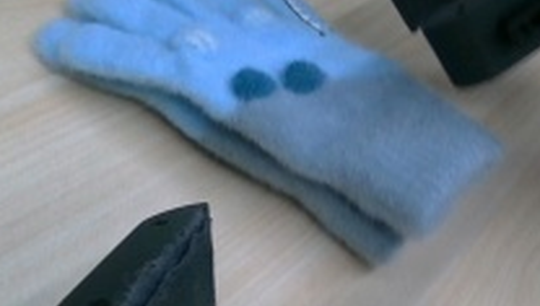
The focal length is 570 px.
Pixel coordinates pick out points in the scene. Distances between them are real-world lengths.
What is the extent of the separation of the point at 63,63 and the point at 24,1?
0.102ft

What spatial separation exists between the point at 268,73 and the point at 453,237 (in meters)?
0.083

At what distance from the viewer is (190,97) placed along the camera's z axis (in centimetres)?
16.4

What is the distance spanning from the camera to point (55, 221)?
0.147 m

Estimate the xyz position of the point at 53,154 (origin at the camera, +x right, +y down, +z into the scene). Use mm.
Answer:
(-56, 1, 159)

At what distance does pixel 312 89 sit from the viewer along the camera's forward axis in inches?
6.82

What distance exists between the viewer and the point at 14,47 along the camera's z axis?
17.8cm

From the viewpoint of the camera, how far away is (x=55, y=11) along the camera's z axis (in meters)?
0.193

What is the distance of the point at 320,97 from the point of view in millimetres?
171

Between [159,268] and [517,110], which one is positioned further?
[517,110]

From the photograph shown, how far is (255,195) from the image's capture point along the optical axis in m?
0.171

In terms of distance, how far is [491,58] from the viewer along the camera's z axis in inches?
5.97

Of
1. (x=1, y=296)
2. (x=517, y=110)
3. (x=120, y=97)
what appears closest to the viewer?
(x=1, y=296)

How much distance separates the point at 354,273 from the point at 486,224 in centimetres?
6.4

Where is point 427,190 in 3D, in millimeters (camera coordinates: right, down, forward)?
(43, 10, 150)

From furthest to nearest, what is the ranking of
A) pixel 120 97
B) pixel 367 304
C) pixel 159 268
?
pixel 120 97 → pixel 367 304 → pixel 159 268

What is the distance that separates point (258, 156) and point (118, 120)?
4.2 centimetres

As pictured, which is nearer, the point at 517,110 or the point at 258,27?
the point at 258,27

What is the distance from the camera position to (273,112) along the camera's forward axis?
0.532 feet

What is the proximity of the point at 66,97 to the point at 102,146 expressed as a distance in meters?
0.020

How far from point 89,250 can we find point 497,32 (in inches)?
4.72

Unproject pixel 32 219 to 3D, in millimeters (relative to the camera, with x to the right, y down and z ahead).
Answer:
(-57, 16, 145)

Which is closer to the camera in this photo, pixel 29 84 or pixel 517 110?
pixel 29 84
